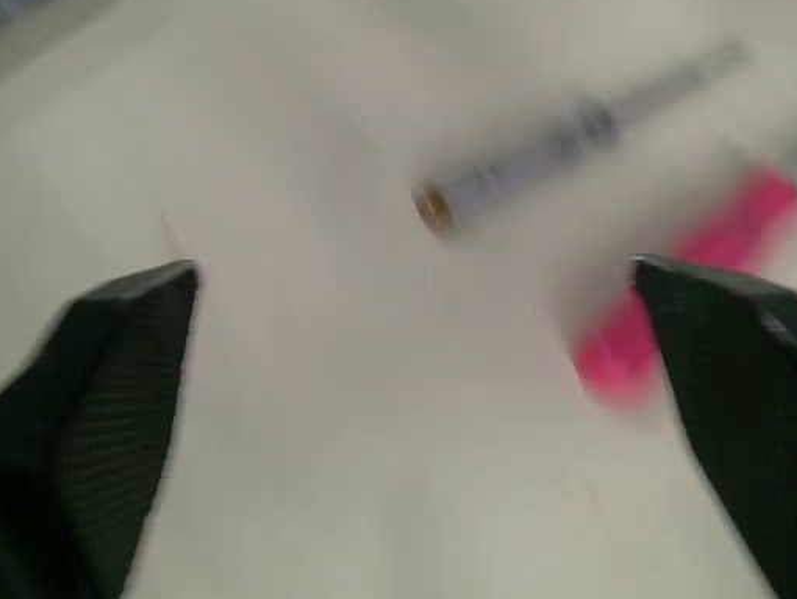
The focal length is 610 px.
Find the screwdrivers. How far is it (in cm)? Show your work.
Position in the image: (563, 144)
Opposite edges: (570, 111), (592, 154)
Apparent size = √((592 − 570)² + (154 − 111)²) = 48 px
Real size ≈ 1.7 cm
Distance from the camera = focal length × real size / apparent size = 610 × 1.7 / 48 = 21.6 cm
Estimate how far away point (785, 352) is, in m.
0.07
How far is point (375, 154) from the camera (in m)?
0.20
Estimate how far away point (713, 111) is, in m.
0.21
